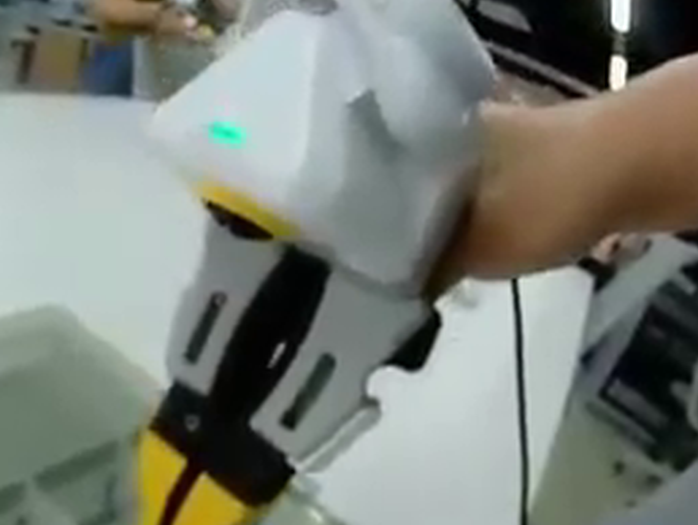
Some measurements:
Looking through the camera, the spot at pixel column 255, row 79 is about 12.5 cm away.
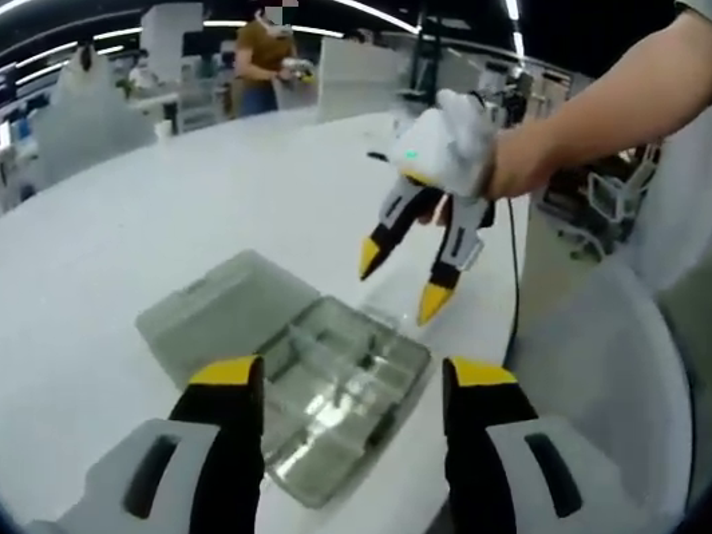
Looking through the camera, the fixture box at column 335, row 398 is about 24.0 cm away.
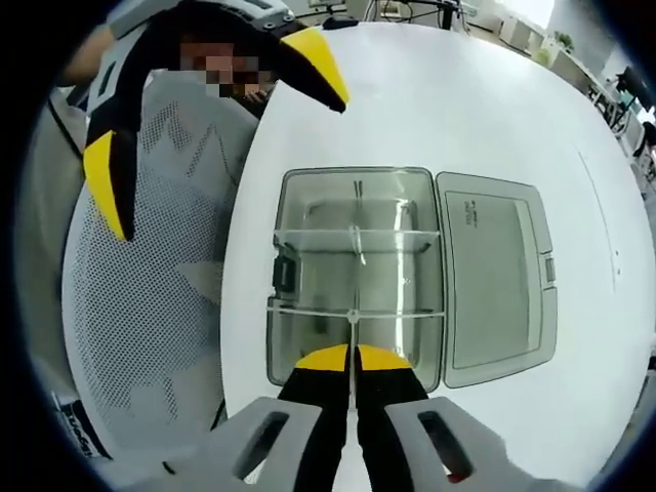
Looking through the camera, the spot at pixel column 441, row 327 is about 12.4 cm away.
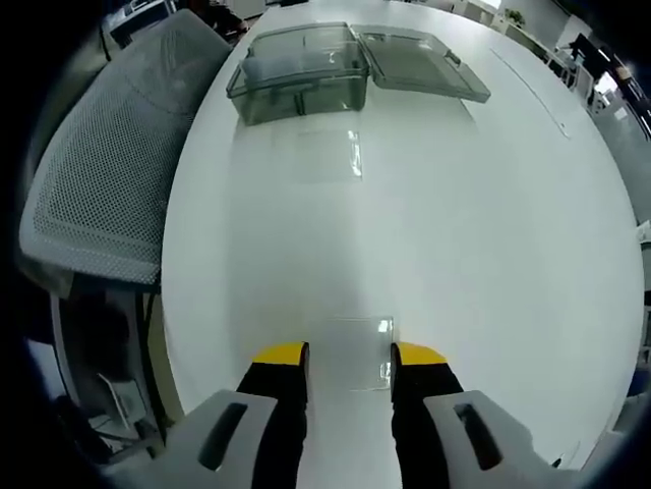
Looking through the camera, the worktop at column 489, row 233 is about 13.7 cm away.
